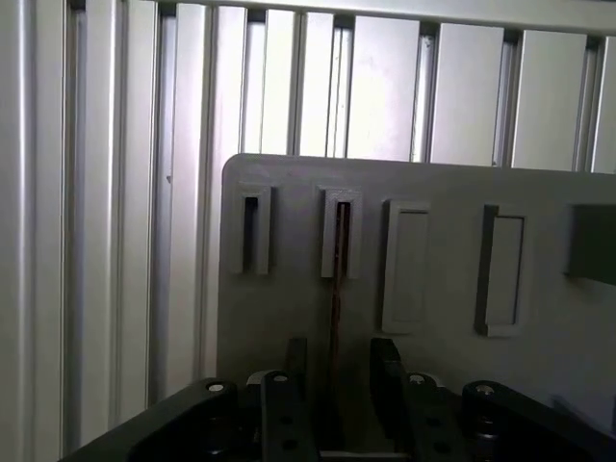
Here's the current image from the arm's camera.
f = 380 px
The distance between the lens and the grey holder plate located at column 289, row 187 is 6.5 in.
Measured from the camera, point column 240, row 294 is 6.7 in away.
The camera's distance to point column 186, row 256 comes out to 6.9 in.
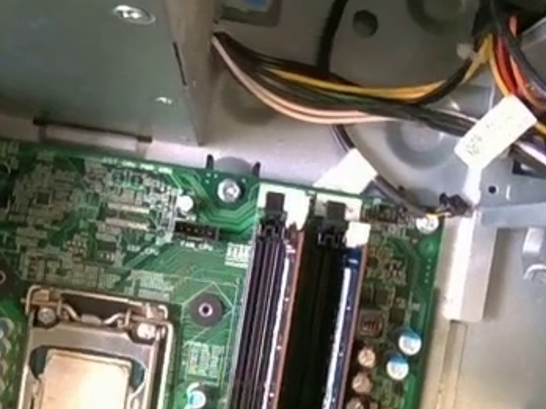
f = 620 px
The distance between the lens and the motherboard located at column 124, row 245 is 8.6 in.
Measured from the camera, the processor socket located at column 88, row 398 is 8.3 in away.
The camera's distance to point column 258, row 245 comes out to 8.5 in.
